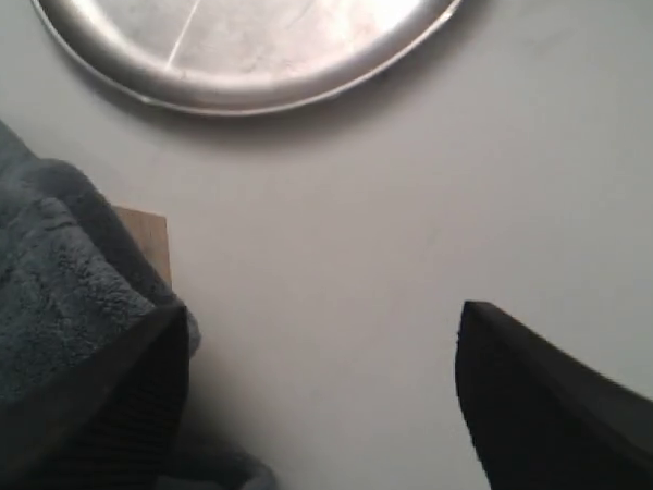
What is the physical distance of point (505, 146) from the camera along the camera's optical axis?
23.2 cm

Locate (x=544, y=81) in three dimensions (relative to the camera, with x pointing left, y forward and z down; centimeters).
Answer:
(-9.4, 23.0, -7.0)

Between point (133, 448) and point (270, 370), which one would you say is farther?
point (270, 370)

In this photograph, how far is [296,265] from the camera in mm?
246

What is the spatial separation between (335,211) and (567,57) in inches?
4.69

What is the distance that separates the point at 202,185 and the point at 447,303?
12.6cm

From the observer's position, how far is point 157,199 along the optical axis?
0.850 feet

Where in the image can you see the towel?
(36, 310)

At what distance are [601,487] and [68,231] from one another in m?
0.142

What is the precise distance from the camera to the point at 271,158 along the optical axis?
0.250 m

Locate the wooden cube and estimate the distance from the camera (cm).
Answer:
[155, 241], 25.3 cm

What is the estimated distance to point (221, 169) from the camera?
0.835 ft

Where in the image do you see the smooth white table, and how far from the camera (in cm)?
[406,201], 23.9 cm

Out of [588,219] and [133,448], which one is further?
[588,219]

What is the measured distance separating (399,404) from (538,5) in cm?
18.3

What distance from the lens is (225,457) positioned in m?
0.240

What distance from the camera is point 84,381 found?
8.2cm

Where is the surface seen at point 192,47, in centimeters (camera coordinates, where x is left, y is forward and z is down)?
(6.6, 25.9, -9.7)

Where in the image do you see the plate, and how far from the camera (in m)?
[243,48], 0.254 m

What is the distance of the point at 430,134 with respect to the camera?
0.780 ft
